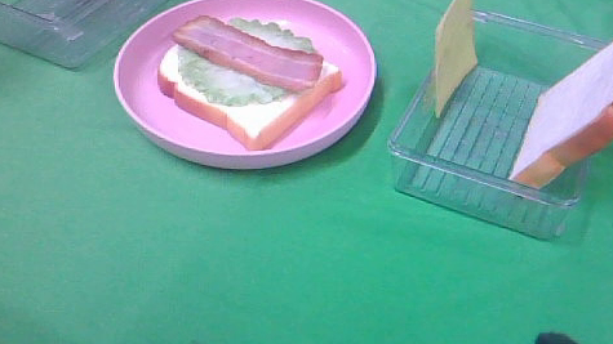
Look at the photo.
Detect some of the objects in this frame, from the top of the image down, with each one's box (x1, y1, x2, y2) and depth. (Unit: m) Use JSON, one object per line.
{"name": "clear plastic basket", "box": [388, 10, 605, 238], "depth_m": 0.499}
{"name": "bacon slice", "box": [173, 15, 323, 91], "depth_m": 0.520}
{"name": "green lettuce leaf", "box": [178, 18, 315, 106], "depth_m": 0.503}
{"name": "white bread slice", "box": [157, 45, 342, 151], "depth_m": 0.481}

